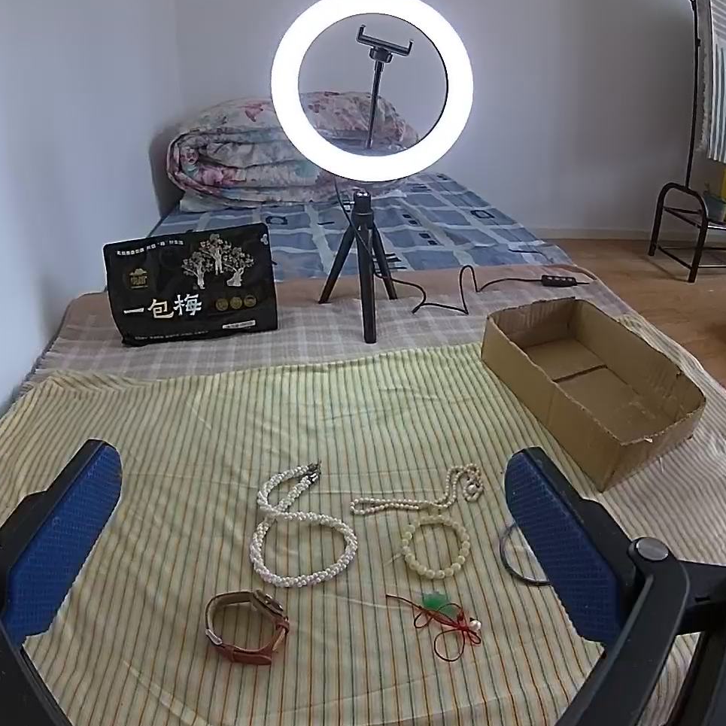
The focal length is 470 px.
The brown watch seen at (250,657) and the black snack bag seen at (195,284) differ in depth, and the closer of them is the brown watch.
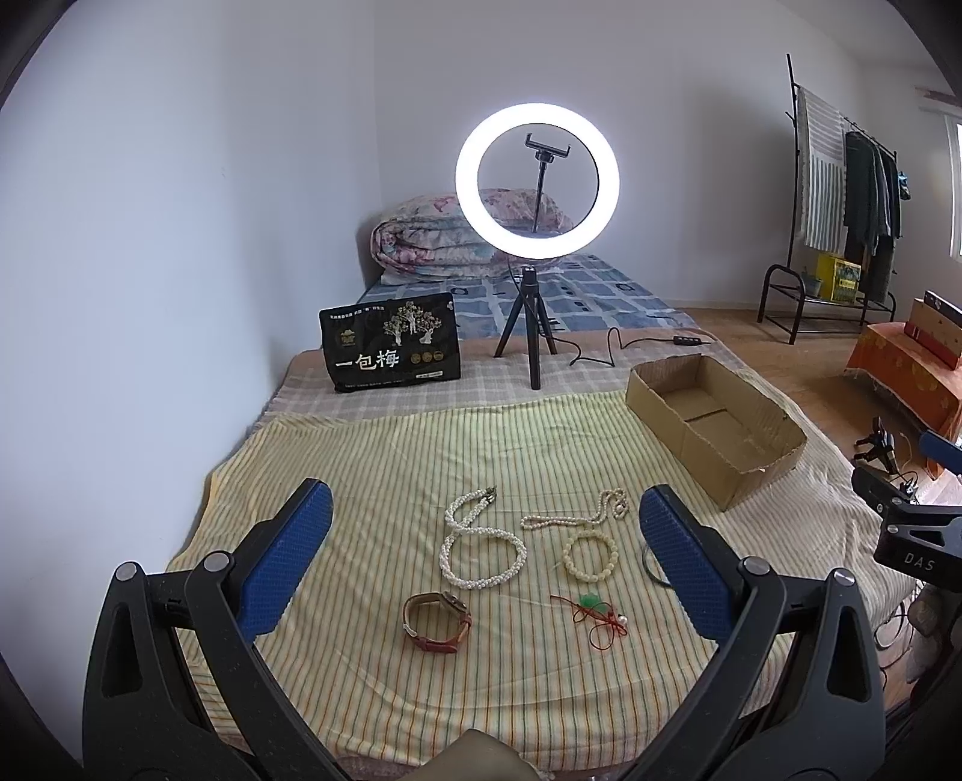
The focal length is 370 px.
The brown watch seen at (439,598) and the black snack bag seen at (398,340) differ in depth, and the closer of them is the brown watch.
